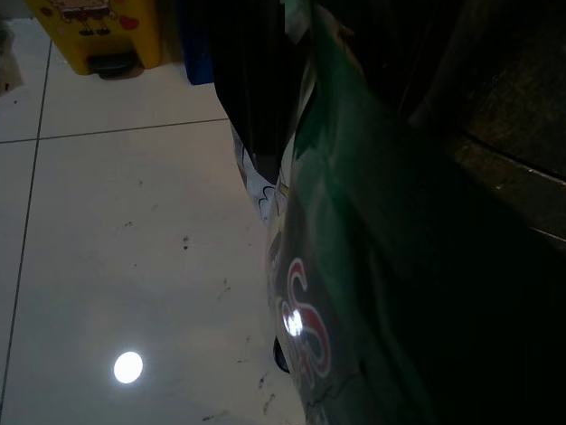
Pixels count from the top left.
Prompt: Estimate the distance that separates pixel (43, 183) and pixel (55, 135).
[A] 0.153 m [B] 0.086 m
Response: B

Prompt: depth from camera for pixel (86, 16)
[A] 0.348 m [B] 0.559 m [C] 0.898 m [D] 1.442 m
Response: B

Prompt: From where this photo was taken, how far away is pixel (43, 183)?
[A] 1.061 m [B] 0.558 m [C] 3.832 m [D] 2.017 m
Response: B

Prompt: Is the separation between pixel (130, 221) and the camera under 0.26 m?
[A] No [B] Yes
Response: A

